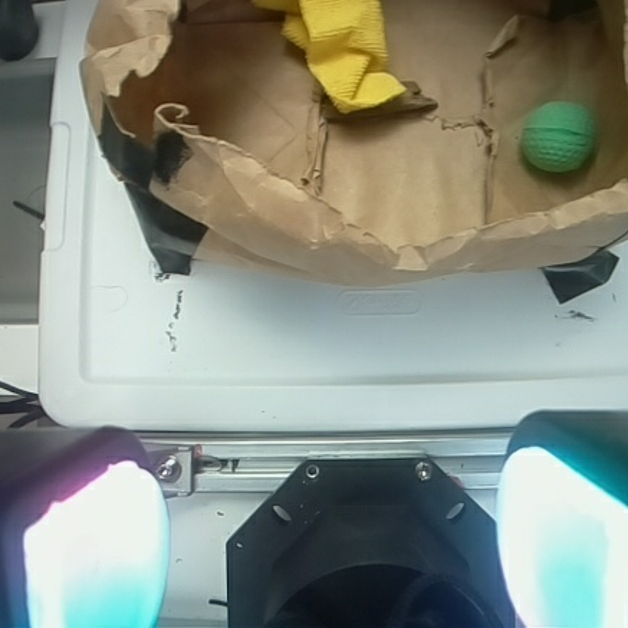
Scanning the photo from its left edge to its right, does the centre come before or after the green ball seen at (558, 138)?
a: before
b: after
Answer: a
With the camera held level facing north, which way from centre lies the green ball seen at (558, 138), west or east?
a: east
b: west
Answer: a
